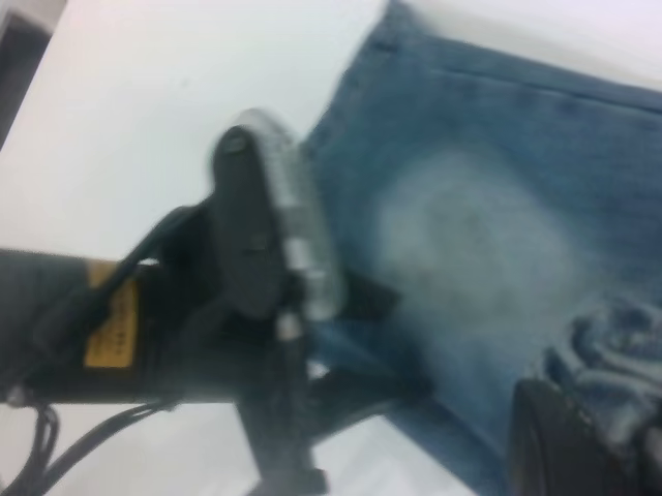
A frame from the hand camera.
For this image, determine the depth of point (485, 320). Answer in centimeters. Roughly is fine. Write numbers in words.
thirty-one centimetres

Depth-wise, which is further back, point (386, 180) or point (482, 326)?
point (386, 180)

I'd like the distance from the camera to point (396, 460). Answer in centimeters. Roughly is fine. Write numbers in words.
thirty-three centimetres

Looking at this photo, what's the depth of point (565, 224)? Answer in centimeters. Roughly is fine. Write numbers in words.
thirty centimetres

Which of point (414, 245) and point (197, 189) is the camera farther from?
point (197, 189)

